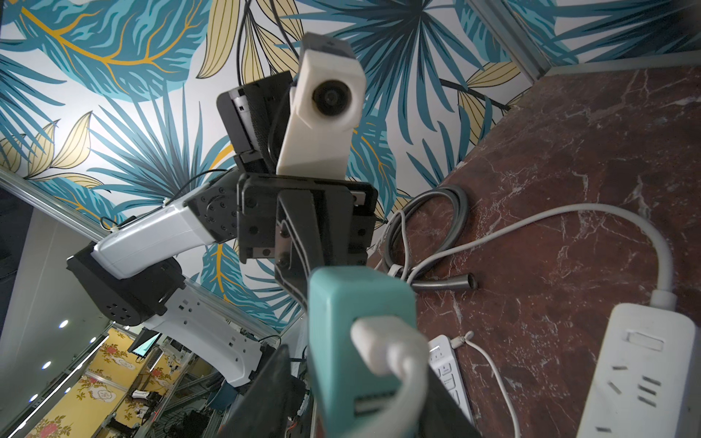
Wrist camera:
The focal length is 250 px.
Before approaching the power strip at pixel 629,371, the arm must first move 20.0 cm right and 8.1 cm down.
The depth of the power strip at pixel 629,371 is 17.3 cm.
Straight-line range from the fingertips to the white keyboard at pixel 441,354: 28.4 cm.
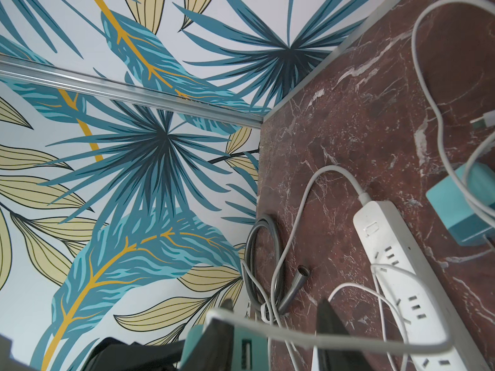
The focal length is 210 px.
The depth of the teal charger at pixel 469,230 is 14.9 cm.
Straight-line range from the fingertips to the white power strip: 15.5 cm.
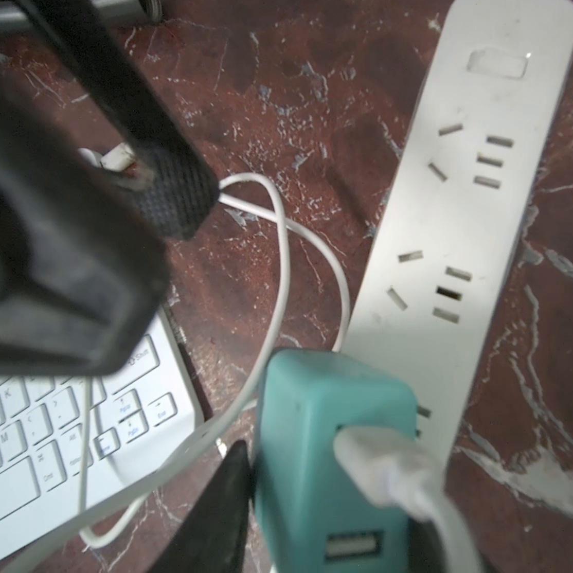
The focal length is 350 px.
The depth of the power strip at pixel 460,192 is 11.1 cm.
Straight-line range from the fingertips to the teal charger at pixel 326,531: 2.8 cm.
